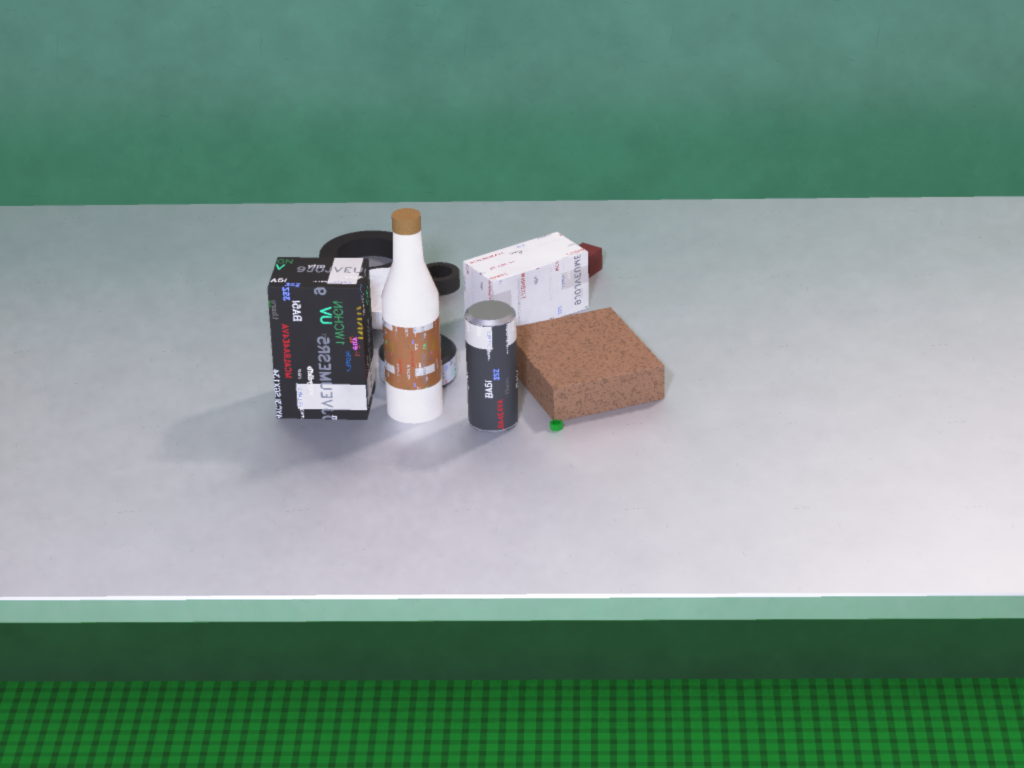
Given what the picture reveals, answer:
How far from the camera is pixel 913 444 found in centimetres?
298.7

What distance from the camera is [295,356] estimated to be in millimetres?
3027

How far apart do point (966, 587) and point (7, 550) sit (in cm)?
93.9

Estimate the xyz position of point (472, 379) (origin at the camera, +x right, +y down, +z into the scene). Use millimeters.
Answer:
(-41, -5, 3003)

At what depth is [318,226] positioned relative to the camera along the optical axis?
11.392ft

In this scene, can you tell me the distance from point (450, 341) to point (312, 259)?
191 millimetres

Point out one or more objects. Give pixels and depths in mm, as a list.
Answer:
- box (587, 365): 3066 mm

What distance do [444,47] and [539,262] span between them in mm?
493

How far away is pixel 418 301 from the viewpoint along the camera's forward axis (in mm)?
2984

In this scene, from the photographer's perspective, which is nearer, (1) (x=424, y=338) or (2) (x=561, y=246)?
(1) (x=424, y=338)

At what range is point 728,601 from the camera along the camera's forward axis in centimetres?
275.2

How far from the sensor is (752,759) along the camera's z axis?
3.89m

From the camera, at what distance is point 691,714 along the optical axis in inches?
156.74

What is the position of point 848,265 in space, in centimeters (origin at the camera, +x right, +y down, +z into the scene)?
(39.1, -13.8, 334.9)

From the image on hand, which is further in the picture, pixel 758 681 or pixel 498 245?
pixel 758 681

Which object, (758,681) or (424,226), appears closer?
(424,226)

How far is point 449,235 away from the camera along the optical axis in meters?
3.44

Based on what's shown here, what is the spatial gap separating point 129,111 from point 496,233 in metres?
0.54
